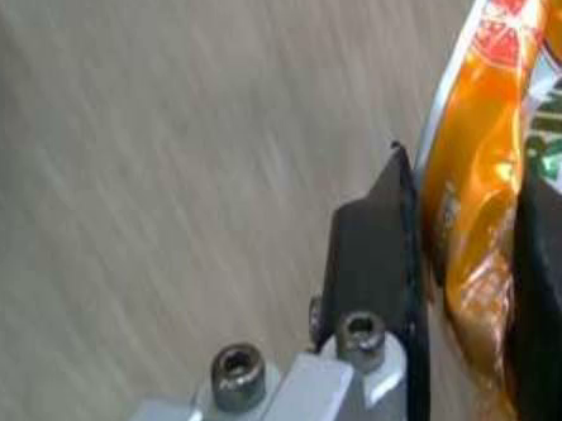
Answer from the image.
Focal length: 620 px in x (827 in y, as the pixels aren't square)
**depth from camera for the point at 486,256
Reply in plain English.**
Depth: 109 mm.

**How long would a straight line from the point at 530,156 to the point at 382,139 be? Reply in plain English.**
It's about 119 mm.

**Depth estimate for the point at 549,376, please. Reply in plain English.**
87 mm or so.

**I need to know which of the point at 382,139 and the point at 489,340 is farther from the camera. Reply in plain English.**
The point at 382,139 is deeper.

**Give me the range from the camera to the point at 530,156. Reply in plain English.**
It's about 118 mm away.

